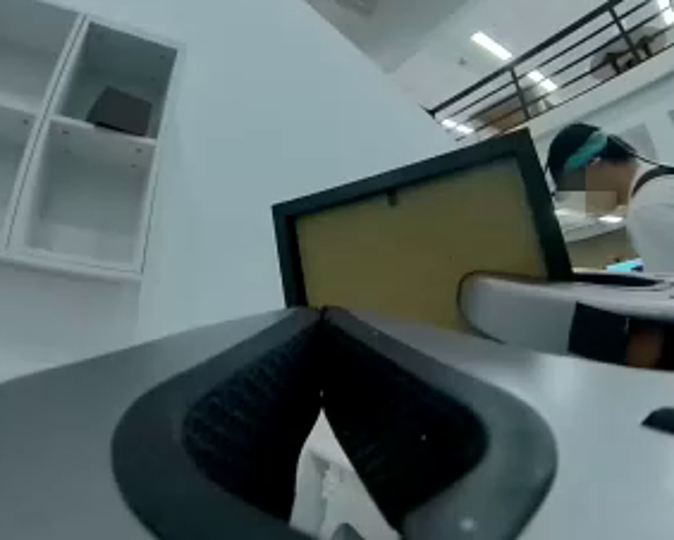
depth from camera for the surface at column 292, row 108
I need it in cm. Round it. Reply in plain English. The surface at column 292, row 108 sits 133 cm from the camera.
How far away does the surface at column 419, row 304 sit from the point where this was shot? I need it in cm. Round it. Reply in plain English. The distance from the camera to the surface at column 419, row 304 is 19 cm.
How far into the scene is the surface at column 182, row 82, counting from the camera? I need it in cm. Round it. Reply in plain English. By my estimate, the surface at column 182, row 82 is 105 cm from the camera.
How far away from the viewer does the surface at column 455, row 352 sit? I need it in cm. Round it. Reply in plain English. The surface at column 455, row 352 lies at roughly 9 cm from the camera.
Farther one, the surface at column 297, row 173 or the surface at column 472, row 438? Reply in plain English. Checking the surface at column 297, row 173 against the surface at column 472, row 438, the farther from the camera turns out to be the surface at column 297, row 173.
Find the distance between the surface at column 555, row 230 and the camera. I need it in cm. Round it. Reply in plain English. By my estimate, the surface at column 555, row 230 is 16 cm from the camera.
